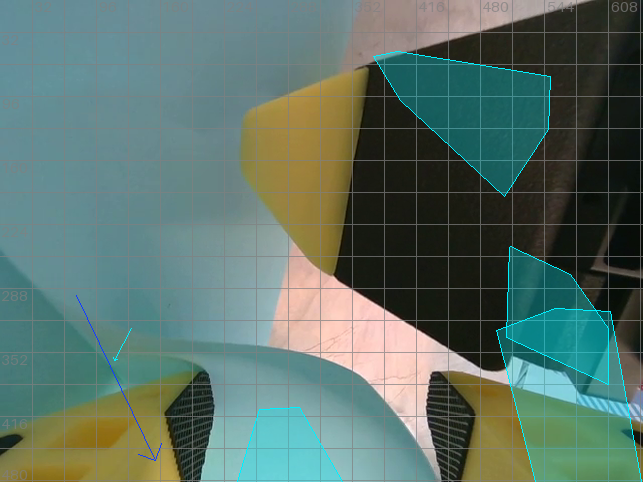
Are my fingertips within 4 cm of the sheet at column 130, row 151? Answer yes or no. no
